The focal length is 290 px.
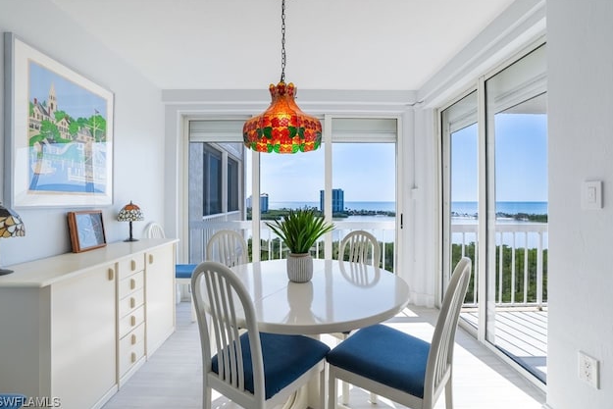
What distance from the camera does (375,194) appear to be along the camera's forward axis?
12.6 feet

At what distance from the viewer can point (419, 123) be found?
11.6 feet

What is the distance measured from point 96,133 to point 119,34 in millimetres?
804

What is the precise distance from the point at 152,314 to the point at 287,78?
2597 mm

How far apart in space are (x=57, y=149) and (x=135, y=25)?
108 cm

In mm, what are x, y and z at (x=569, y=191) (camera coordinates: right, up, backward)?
(1329, 65, -1494)

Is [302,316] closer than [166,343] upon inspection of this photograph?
Yes

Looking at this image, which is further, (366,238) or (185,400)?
(366,238)

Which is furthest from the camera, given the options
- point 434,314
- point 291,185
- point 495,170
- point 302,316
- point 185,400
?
point 291,185

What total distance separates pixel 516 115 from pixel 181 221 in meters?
3.60

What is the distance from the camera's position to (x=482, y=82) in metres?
2.53

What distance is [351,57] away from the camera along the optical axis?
2678 mm

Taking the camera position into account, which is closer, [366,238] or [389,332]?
[389,332]

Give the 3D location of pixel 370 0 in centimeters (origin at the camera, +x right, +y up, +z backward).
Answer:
(42, 133, -193)

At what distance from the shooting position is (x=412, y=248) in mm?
3598

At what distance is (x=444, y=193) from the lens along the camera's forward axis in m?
3.31

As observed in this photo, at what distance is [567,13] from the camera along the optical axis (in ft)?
4.89

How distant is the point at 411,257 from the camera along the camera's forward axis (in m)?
3.60

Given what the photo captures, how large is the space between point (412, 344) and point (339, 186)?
8.17ft

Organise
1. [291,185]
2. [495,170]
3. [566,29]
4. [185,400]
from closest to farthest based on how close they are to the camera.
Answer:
[566,29], [185,400], [495,170], [291,185]

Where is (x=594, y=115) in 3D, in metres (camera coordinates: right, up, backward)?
(1.32, 0.41, -1.35)

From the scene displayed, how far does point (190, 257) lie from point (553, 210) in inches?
144

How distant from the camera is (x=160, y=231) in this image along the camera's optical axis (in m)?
3.28
